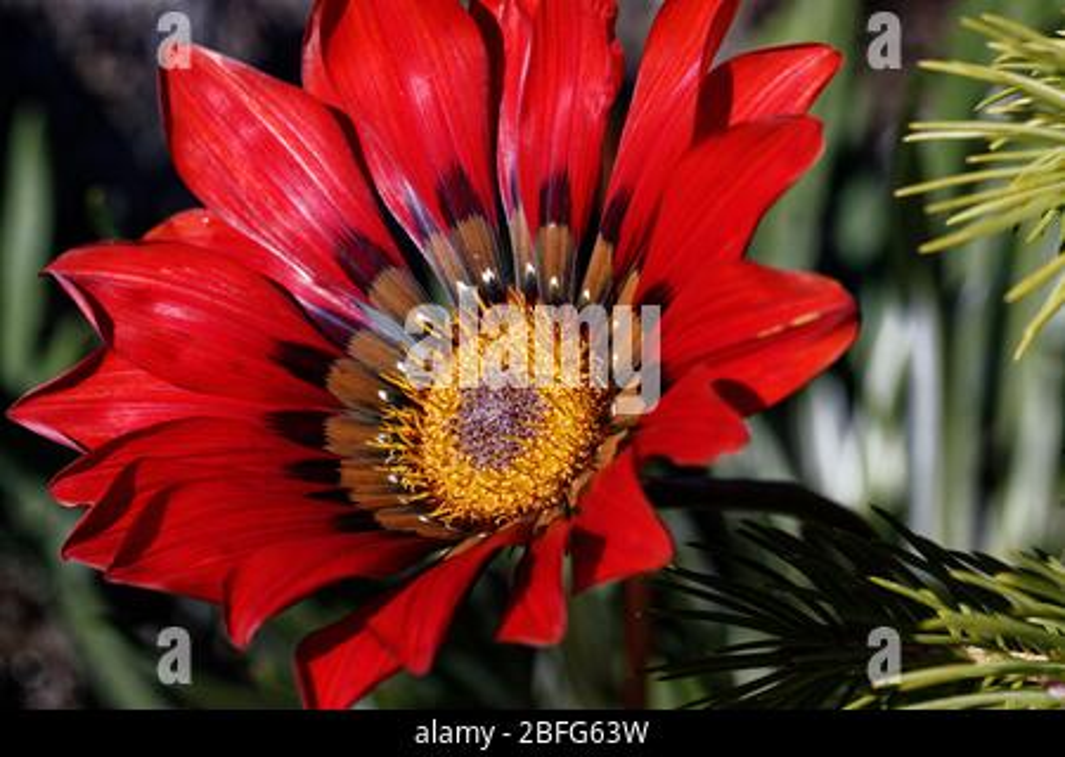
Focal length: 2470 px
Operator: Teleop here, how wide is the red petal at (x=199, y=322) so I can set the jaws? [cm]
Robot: 1.2cm, roughly.
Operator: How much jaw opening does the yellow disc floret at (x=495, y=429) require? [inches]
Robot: roughly 0.8in
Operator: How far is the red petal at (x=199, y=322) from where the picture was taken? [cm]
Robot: About 21.7cm.
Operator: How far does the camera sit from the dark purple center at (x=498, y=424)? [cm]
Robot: The dark purple center at (x=498, y=424) sits about 23.0cm away.
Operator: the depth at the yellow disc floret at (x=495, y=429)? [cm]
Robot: Maybe 23.0cm.
